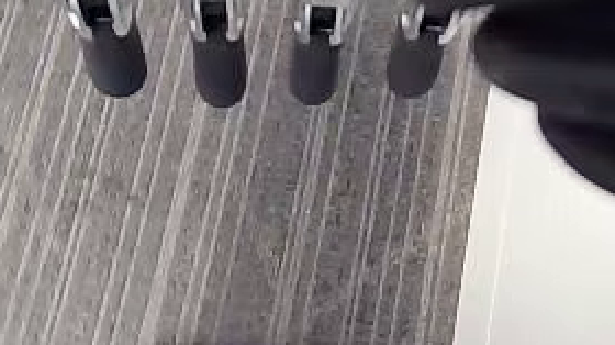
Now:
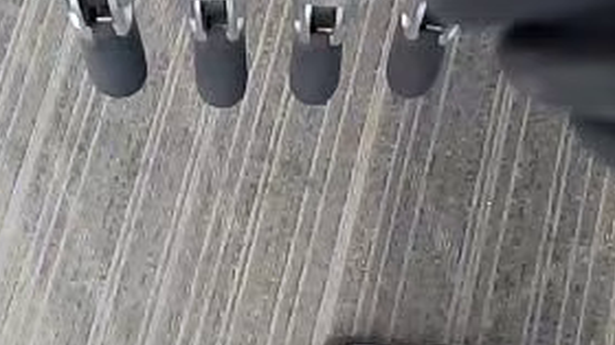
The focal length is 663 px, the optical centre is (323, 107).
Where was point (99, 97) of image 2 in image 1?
out of view
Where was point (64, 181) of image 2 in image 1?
out of view
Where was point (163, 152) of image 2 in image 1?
out of view
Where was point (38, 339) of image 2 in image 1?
out of view
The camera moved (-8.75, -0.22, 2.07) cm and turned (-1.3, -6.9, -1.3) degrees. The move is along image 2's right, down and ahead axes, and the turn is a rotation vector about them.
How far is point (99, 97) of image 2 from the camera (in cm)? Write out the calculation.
Match in image 1: out of view, so can't triangulate
Depth by eye ≈ 59.7 cm
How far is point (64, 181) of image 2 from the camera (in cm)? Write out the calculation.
Match in image 1: out of view, so can't triangulate
Depth by eye ≈ 58.8 cm
